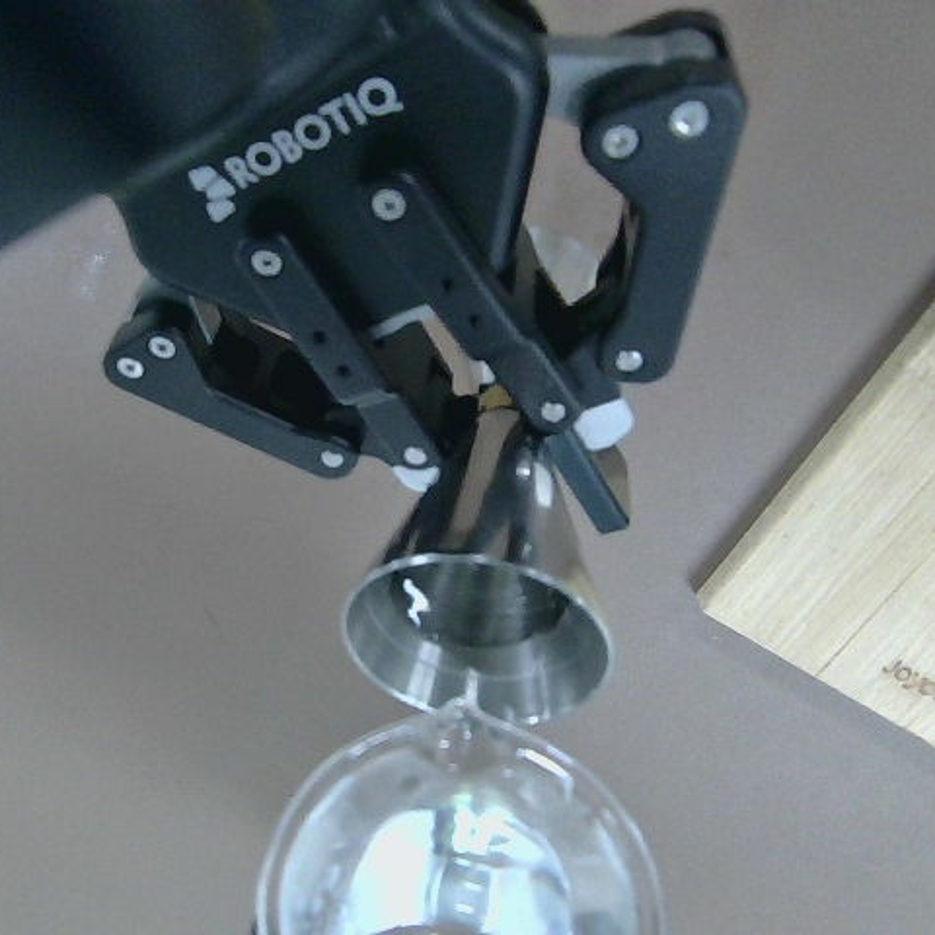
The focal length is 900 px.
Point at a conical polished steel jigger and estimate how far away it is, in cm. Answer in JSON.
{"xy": [474, 608], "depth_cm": 18.8}
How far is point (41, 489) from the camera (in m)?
0.490
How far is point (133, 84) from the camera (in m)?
0.110
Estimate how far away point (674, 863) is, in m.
0.492
